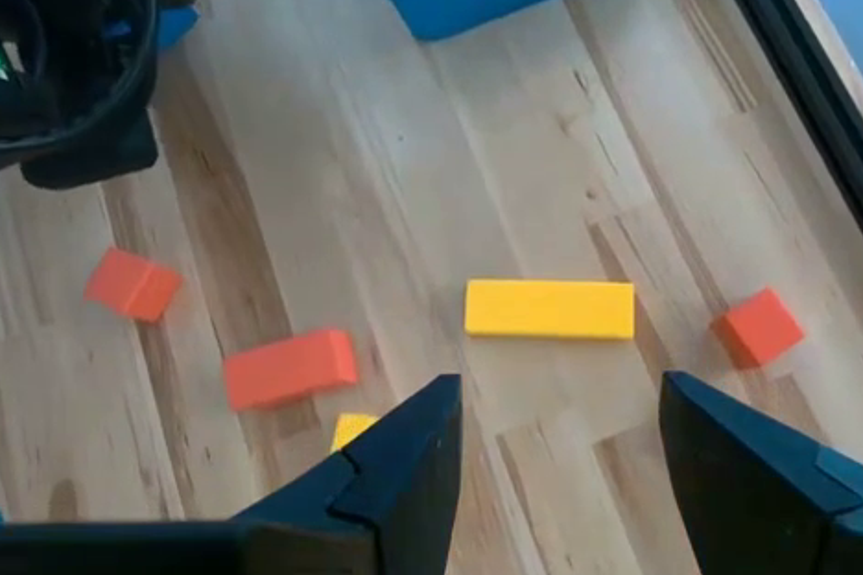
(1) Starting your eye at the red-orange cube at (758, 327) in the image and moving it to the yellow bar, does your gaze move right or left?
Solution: left
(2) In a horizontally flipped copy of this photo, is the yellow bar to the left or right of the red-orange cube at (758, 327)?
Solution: right
